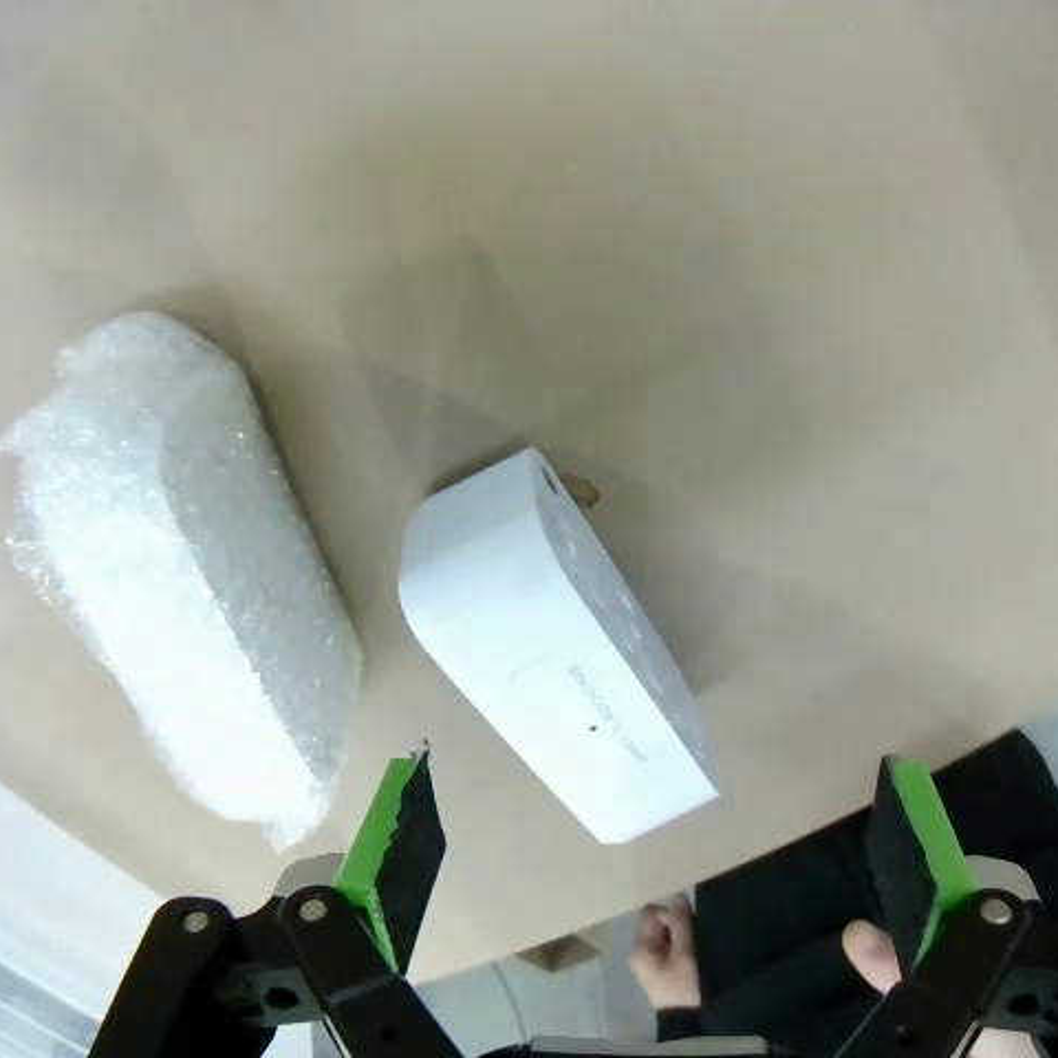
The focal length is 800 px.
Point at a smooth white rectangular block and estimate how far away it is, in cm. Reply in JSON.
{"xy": [516, 600], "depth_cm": 21.3}
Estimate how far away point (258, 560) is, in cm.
22.2
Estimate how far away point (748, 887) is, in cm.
56.8
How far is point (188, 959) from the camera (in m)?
0.078
